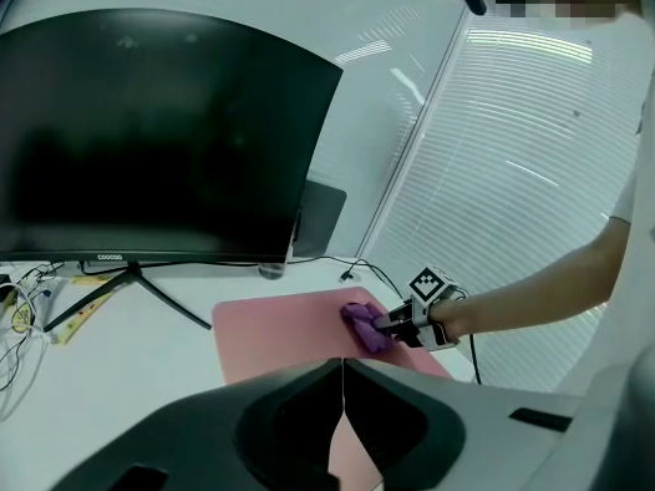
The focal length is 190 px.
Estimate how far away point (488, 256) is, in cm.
48.1
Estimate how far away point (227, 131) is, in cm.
19.9
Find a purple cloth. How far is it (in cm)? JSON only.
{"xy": [361, 317], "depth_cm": 43.5}
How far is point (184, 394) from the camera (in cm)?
18.4
